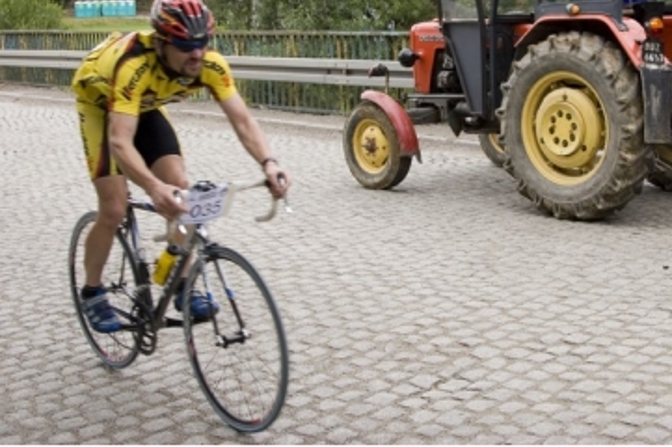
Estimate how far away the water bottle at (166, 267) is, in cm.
444.1
